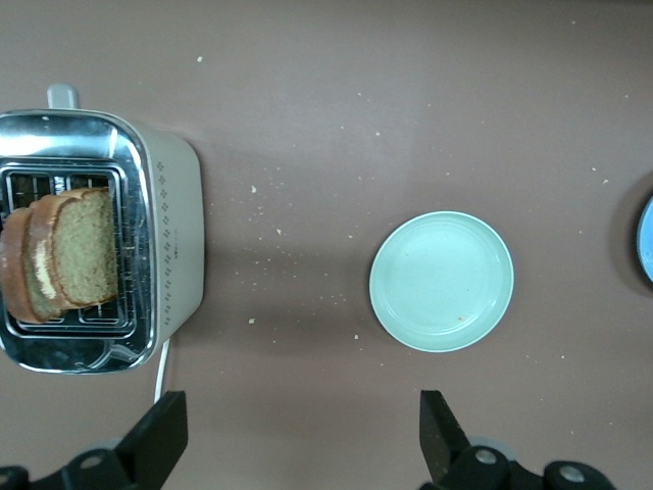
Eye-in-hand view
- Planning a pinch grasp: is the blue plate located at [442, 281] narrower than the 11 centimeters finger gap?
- no
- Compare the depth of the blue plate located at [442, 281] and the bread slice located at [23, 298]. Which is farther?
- The blue plate is further away.
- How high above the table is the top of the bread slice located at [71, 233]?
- Its top is 22.8 centimeters up.
